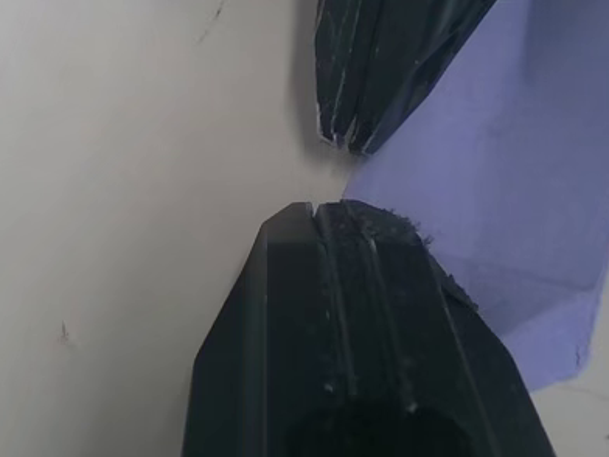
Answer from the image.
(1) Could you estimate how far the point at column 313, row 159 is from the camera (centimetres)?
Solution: 10.6 centimetres
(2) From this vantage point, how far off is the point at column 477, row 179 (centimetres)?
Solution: 10.2 centimetres
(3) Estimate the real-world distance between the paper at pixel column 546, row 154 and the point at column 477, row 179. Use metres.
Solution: 0.012 metres
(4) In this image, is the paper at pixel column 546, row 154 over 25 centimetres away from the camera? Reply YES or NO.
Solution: NO
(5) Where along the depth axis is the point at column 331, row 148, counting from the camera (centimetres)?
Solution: 10.7 centimetres
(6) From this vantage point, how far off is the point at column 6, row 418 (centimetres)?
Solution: 8.7 centimetres
